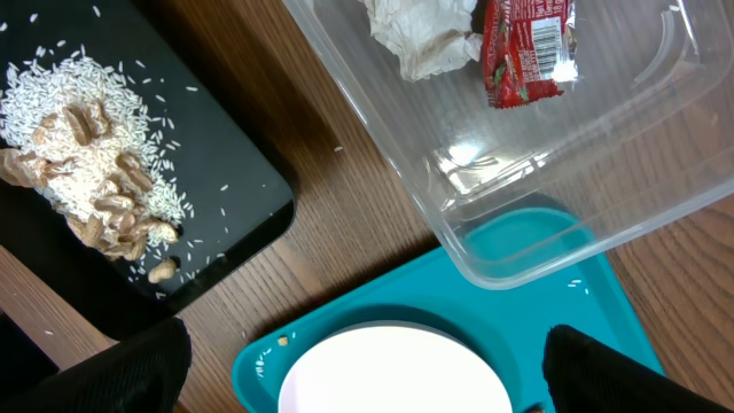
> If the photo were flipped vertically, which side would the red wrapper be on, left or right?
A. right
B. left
A
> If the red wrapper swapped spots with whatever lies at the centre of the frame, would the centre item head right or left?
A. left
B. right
B
